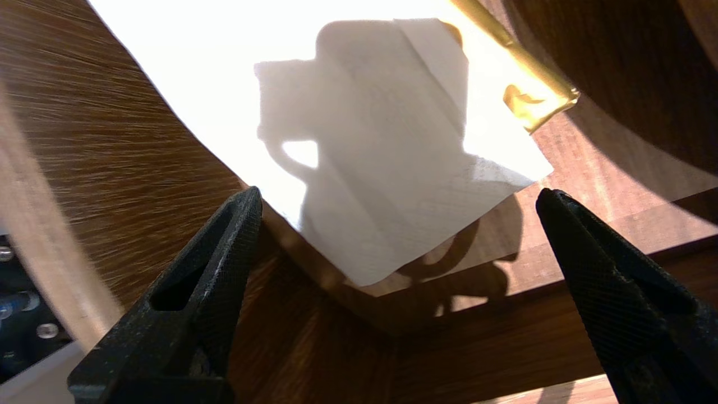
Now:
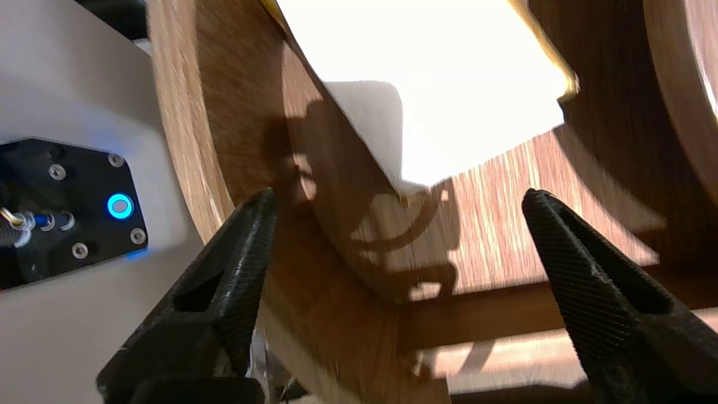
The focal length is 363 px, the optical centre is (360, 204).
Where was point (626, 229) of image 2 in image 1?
[669, 197]
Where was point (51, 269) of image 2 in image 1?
[27, 355]
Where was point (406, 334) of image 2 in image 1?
[401, 380]
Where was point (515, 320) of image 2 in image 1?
[532, 349]
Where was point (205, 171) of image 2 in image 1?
[69, 268]
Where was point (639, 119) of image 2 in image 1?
[665, 47]
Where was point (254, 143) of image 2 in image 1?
[162, 196]
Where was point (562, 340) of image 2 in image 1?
[593, 381]
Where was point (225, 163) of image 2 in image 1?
[102, 246]
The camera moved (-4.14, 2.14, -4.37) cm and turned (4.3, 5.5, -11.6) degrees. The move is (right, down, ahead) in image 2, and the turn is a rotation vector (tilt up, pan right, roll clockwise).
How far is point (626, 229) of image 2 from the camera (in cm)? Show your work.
Same point in image 1: (669, 197)
Lens distortion: small
With the camera's turn undone = (669, 197) rotated by (-4.3, -5.5, 11.6) degrees = (608, 279)
Parallax in y = 279 - 229 = 50 px
Pixels from centre = 279 - 204 = 75 px
Depth = (focal length * move down - pixels from centre * move ahead) / parallax = (363 * 2.14 - 75 * (-4.37)) / 50 = (776.82 - (-327.75)) / 50 = 1104.57 / 50 = 22.1 cm
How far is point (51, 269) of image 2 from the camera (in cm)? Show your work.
Same point in image 1: (27, 355)
Lens distortion: small
With the camera's turn undone = (27, 355) rotated by (-4.3, -5.5, 11.6) degrees = (-86, 321)
Parallax in x = -86 - 51 = -137 px
Pixels from centre = -86 - 360 = -446 px
Depth = (focal length * move right - pixels from centre * move ahead) / parallax = (363 * (-4.14) - (-446) * (-4.37)) / (-137) = (-1502.82 - 1949.02) / (-137) = -3451.84 / (-137) = 25.2 cm
